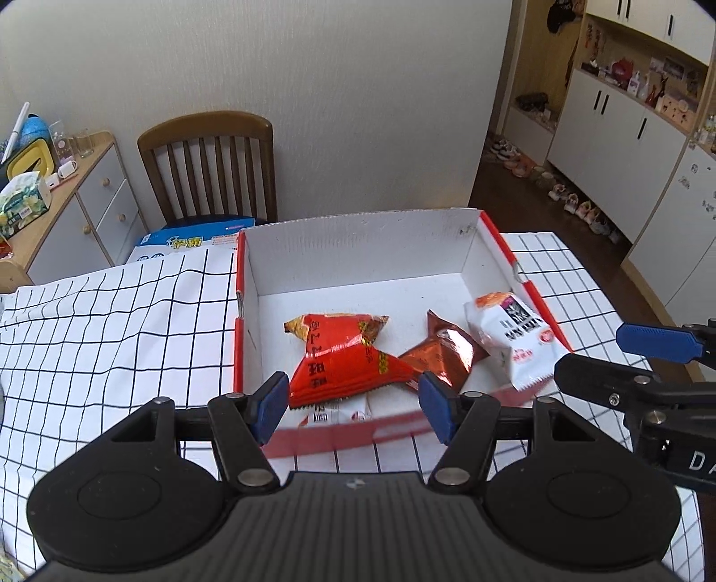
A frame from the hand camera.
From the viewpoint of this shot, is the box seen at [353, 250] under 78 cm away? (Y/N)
Y
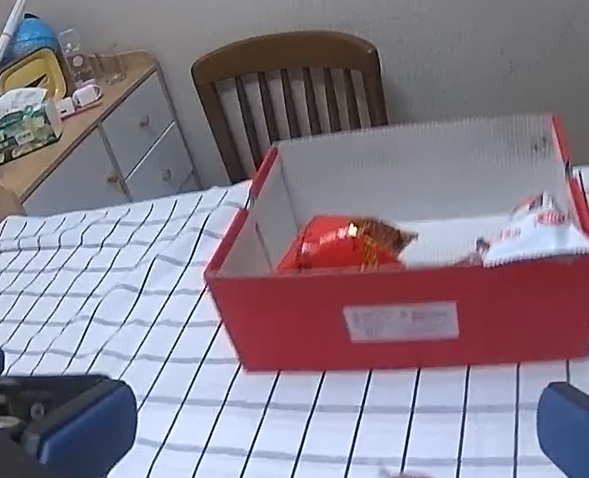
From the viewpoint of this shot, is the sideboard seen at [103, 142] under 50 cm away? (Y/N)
N
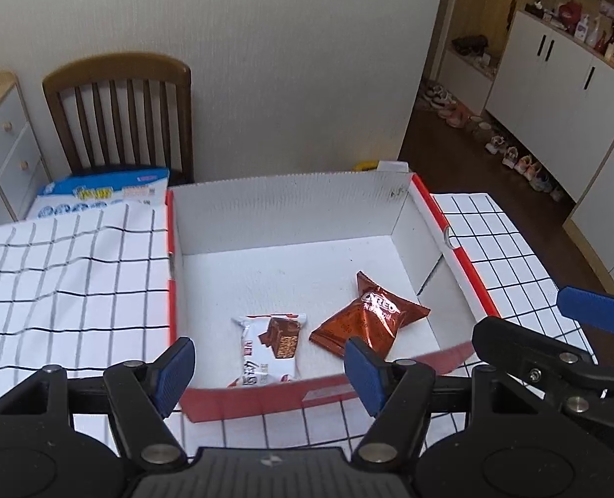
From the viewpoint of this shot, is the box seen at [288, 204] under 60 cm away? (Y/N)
Y
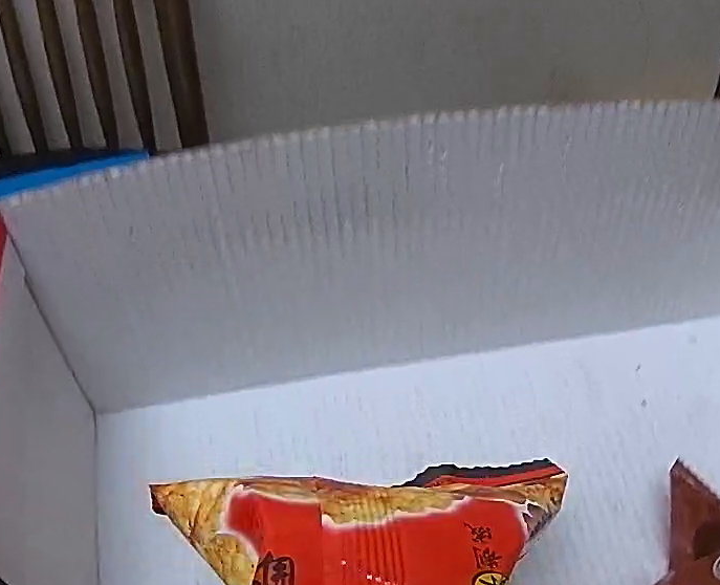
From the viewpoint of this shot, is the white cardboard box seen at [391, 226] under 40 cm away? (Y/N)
Y
